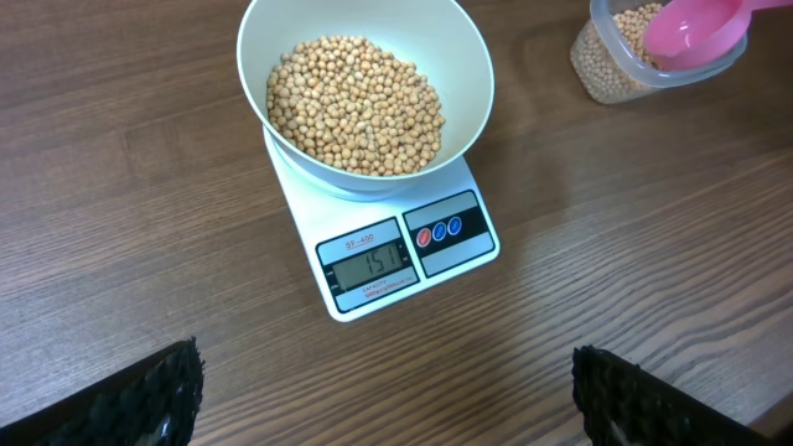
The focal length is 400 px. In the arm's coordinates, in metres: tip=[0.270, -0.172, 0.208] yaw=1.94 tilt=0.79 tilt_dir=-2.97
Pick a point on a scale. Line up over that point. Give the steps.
Scale: pixel (392, 243)
Going straight down, the gripper lands at: (339, 356)
Gap right in the picture: about 0.035 m
Gap up in the picture: about 0.085 m
Picture right, in the arm's axes = (cos(yaw), sin(yaw)) = (cos(1.94), sin(1.94)) = (-0.361, 0.933)
Picture up, in the arm's axes = (-sin(yaw), cos(yaw)) = (-0.933, -0.361)
Move = gap right * picture right + gap up * picture up = 0.035 * (-0.361, 0.933) + 0.085 * (-0.933, -0.361) = (-0.092, 0.002) m
Goal = tip + move = (0.270, -0.172) + (-0.092, 0.002) = (0.178, -0.170) m
Distance to move = sqrt((-0.092)^2 + 0.002^2) = 0.092 m
Already lined up (within 0.02 m)? 0.092 >= 0.02, so no
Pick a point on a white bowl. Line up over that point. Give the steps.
White bowl: pixel (425, 30)
Going straight down, the gripper lands at: (339, 356)
Gap right in the picture: about 0.049 m
Gap up in the picture: about 0.244 m
Picture right, in the arm's axes = (cos(yaw), sin(yaw)) = (cos(1.94), sin(1.94)) = (-0.361, 0.933)
Picture up, in the arm's axes = (-sin(yaw), cos(yaw)) = (-0.933, -0.361)
Move = gap right * picture right + gap up * picture up = 0.049 * (-0.361, 0.933) + 0.244 * (-0.933, -0.361) = (-0.245, -0.042) m
Goal = tip + move = (0.270, -0.172) + (-0.245, -0.042) = (0.025, -0.214) m
Distance to move = sqrt((-0.245)^2 + (-0.042)^2) = 0.249 m
Already lined up (within 0.02 m)? 0.249 >= 0.02, so no
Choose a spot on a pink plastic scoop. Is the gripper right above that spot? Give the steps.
Pink plastic scoop: pixel (698, 26)
Going straight down, the gripper lands at: (339, 356)
Gap right in the picture: about 0.295 m
Gap up in the picture: about 0.279 m
Picture right, in the arm's axes = (cos(yaw), sin(yaw)) = (cos(1.94), sin(1.94)) = (-0.361, 0.933)
Picture up, in the arm's axes = (-sin(yaw), cos(yaw)) = (-0.933, -0.361)
Move = gap right * picture right + gap up * picture up = 0.295 * (-0.361, 0.933) + 0.279 * (-0.933, -0.361) = (-0.367, 0.175) m
Goal = tip + move = (0.270, -0.172) + (-0.367, 0.175) = (-0.097, 0.003) m
Distance to move = sqrt((-0.367)^2 + 0.175^2) = 0.407 m
Lined up (within 0.02 m)? 0.407 >= 0.02, so no
